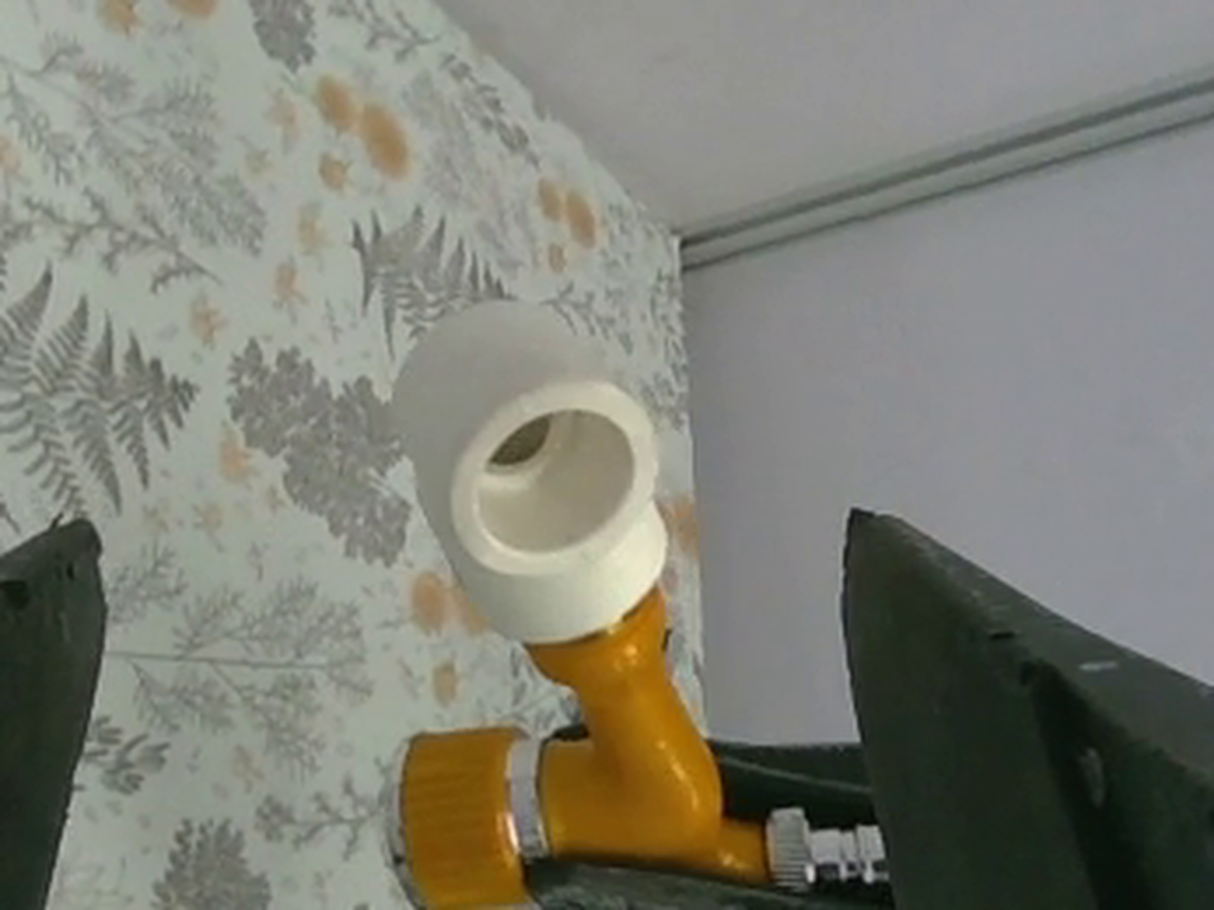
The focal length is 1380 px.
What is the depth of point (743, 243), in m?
1.043
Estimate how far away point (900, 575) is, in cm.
12.9
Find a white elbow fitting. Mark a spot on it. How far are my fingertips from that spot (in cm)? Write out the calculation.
Where the fingertips would meet: pixel (471, 563), depth ≈ 14.9 cm
White elbow fitting: pixel (526, 446), depth ≈ 22.0 cm
Forward = object depth - fingertip depth = 22.0 - 14.9 = 7.1 cm
Right of the fingertips ≈ 0.8 cm
Down from the fingertips ≈ -0.9 cm
Straight-line distance = √(forward² + right² + down²) = √(7.1² + 0.8² + (-0.9)²) = 7.2 cm
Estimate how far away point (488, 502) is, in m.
0.218
